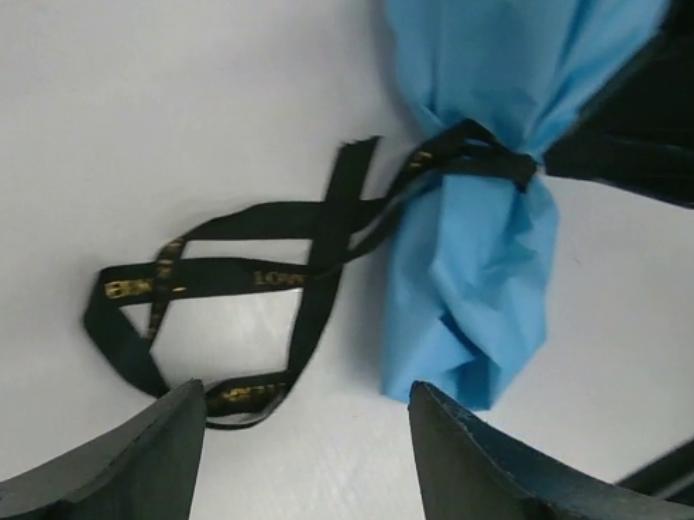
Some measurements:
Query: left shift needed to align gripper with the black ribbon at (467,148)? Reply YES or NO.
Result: NO.
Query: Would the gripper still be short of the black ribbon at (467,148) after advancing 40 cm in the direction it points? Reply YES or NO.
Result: NO.
